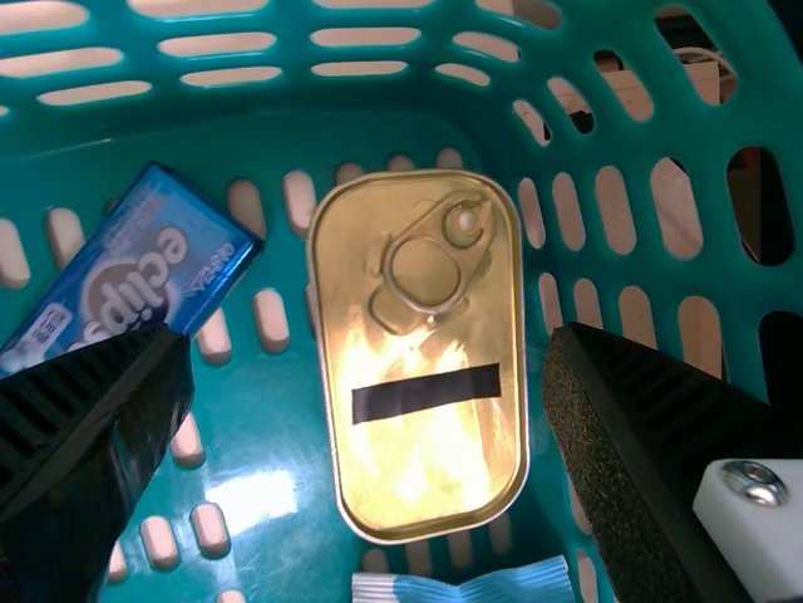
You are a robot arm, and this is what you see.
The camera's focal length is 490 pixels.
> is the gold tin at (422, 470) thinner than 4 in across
Yep
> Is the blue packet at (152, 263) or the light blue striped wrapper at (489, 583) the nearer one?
The blue packet
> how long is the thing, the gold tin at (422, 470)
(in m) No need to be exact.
0.10 m
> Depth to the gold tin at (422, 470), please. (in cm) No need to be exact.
14 cm
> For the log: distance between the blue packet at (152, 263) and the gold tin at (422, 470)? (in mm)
97 mm
